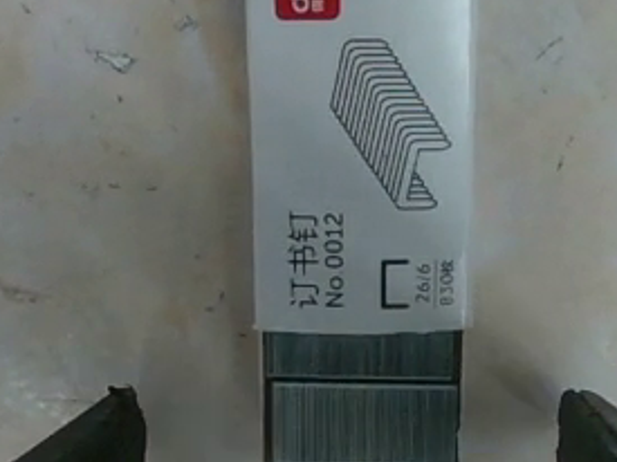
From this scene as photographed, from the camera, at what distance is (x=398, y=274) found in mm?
131

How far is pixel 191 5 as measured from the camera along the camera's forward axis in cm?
14.3

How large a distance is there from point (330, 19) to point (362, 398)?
5.2cm

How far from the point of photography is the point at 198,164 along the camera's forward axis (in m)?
0.15

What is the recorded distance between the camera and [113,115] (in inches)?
5.76

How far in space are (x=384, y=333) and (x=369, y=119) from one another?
0.095 feet

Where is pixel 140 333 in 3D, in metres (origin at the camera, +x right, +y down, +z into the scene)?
(-0.026, 0.016, 0.152)

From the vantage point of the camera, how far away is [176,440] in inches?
6.12

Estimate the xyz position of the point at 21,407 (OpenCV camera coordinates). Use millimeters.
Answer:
(-46, 28, 156)

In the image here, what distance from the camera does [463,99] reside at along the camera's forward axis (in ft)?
0.42

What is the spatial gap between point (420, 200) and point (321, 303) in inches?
0.77

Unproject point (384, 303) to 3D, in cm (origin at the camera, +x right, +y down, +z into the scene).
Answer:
(1.1, 1.0, 13.2)

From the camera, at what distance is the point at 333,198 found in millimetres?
130

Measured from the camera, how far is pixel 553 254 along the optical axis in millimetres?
147

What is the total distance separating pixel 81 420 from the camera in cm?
13.0

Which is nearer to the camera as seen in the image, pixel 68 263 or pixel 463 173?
pixel 463 173

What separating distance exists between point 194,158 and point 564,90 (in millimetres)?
56

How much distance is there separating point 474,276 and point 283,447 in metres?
0.04

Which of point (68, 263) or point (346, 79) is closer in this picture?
point (346, 79)

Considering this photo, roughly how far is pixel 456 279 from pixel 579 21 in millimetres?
43
